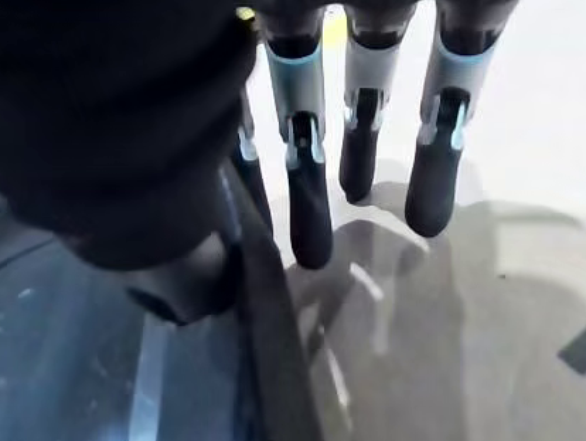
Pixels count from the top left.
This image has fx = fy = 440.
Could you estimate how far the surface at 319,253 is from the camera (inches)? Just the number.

5.5

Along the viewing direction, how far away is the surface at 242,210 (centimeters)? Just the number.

10.3

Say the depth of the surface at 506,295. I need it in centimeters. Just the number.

14.8

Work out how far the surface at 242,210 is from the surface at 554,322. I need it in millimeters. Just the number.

105

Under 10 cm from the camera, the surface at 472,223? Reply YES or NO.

NO

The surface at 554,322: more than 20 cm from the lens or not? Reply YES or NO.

NO

